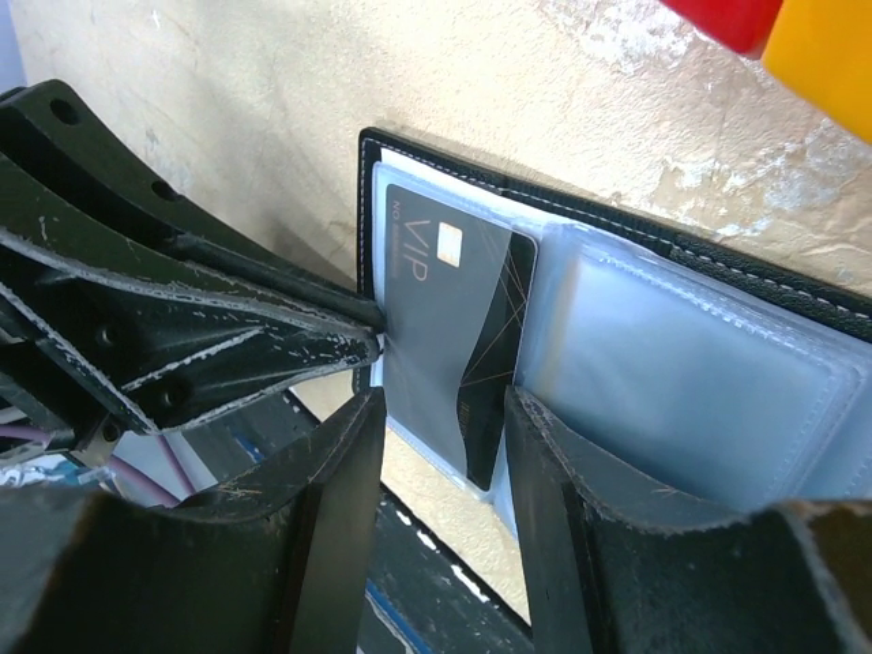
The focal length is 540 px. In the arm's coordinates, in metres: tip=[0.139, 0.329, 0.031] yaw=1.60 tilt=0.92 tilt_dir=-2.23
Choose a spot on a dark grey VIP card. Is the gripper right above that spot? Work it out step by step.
Dark grey VIP card: at (458, 271)
Spot straight below the gripper: (473, 385)
Offset right in the image ≈ -0.004 m
Offset up in the image ≈ 0.034 m
Image right, in the arm's axes = (cos(yaw), sin(yaw)) = (cos(1.60), sin(1.60)) = (-0.029, 1.000)
Image up, in the arm's axes = (-sin(yaw), cos(yaw)) = (-1.000, -0.029)
Move = offset right × image right + offset up × image up = -0.004 × (-0.029, 1.000) + 0.034 × (-1.000, -0.029) = (-0.034, -0.005) m
Goal = tip + move = (0.139, 0.329) + (-0.034, -0.005) = (0.105, 0.324) m
Length of the move = √((-0.034)² + (-0.005)²) = 0.034 m
Lined up (within 0.02 m)? 0.034 ≥ 0.02, so no
